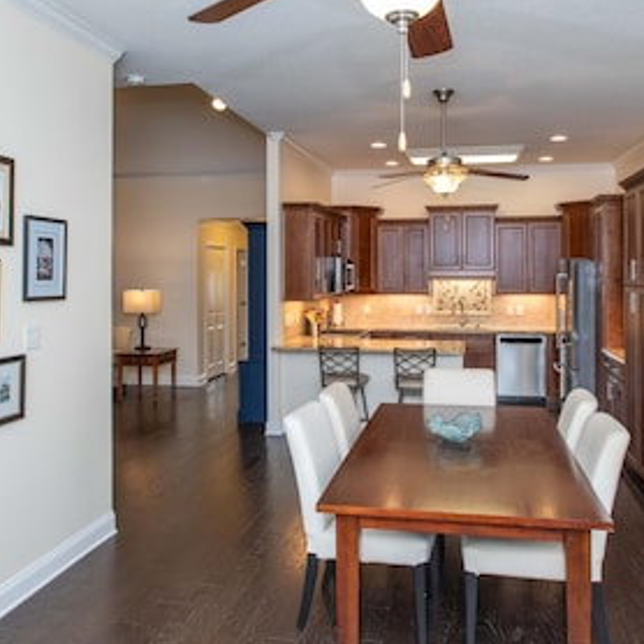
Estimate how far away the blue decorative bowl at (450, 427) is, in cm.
319.1
